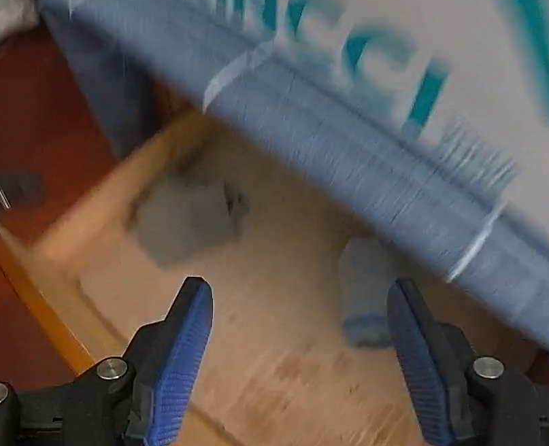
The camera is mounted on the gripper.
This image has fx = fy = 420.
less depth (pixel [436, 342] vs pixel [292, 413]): pixel [436, 342]
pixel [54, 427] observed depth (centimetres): 7
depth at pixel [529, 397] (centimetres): 6
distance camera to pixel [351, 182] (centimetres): 16
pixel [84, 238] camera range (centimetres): 34
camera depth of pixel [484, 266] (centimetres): 14
